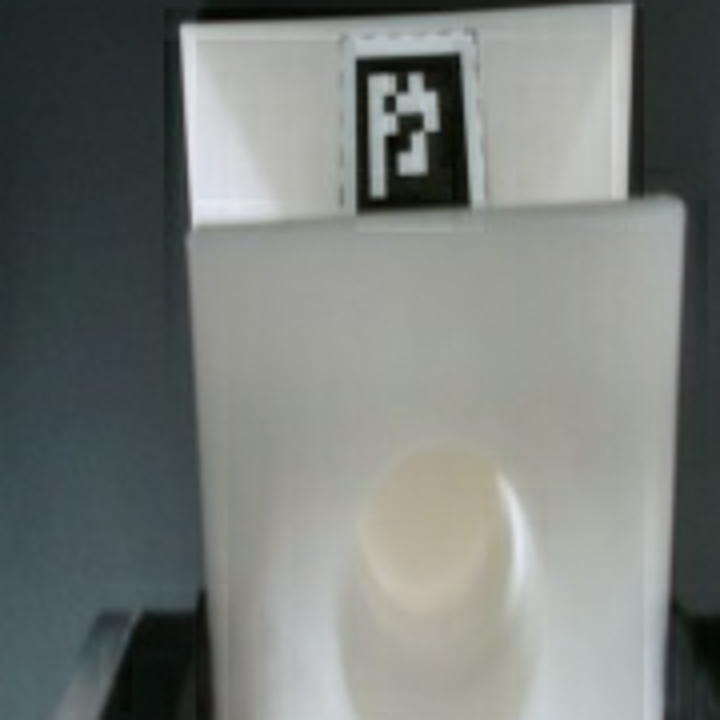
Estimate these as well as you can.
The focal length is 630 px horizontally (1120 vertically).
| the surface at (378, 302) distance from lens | 0.066m. |
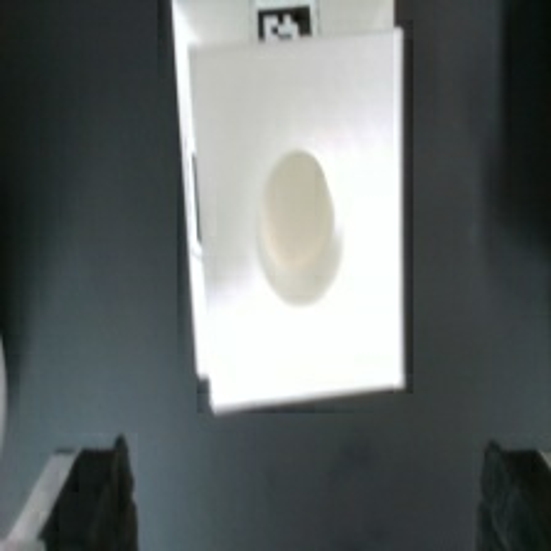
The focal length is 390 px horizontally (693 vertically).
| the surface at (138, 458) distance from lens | 0.182m. |
